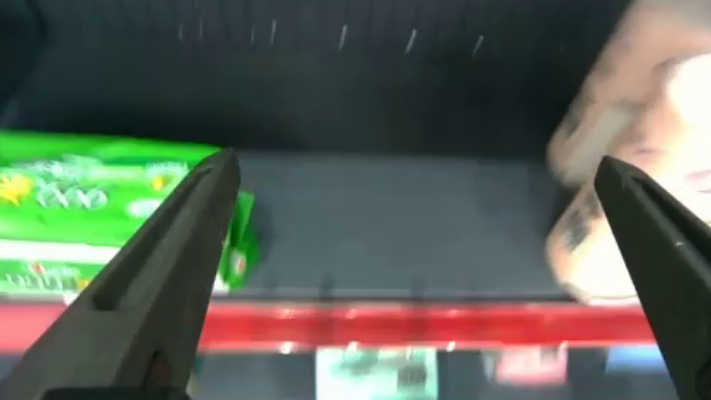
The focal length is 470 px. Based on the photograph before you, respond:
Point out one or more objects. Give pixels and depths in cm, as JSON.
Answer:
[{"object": "green pack", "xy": [67, 205], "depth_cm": 26.5}]

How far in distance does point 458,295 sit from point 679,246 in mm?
273

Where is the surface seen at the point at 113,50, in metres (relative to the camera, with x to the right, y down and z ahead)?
(-0.240, -0.149, 0.485)

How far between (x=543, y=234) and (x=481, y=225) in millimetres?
54

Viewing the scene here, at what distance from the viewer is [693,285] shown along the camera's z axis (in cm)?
8.6

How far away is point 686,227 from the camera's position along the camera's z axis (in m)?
0.097

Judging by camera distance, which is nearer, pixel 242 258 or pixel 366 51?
pixel 242 258

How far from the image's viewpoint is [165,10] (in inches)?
18.64

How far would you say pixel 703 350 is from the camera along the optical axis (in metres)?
0.083

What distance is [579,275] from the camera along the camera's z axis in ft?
1.128

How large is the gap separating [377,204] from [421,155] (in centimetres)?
6.9

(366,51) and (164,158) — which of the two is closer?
(164,158)

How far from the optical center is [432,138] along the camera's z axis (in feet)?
1.448

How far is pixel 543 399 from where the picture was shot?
69.4cm

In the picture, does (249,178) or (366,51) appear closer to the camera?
(249,178)

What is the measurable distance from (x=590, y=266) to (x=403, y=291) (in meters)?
0.137

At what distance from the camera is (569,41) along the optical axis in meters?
0.486

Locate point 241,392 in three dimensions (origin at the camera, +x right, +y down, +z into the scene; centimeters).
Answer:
(-15.4, 26.2, 66.3)
